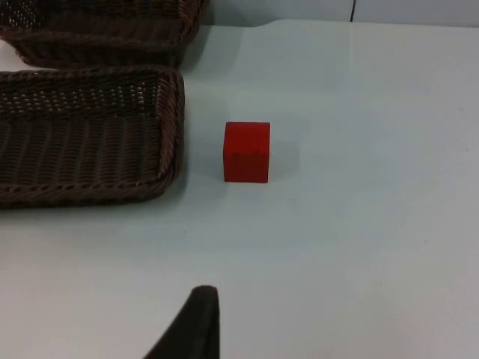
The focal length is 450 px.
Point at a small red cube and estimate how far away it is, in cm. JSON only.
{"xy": [247, 138], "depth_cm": 48.1}
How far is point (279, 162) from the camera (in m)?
0.529
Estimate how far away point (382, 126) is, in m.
0.567
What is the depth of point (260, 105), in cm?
59.8
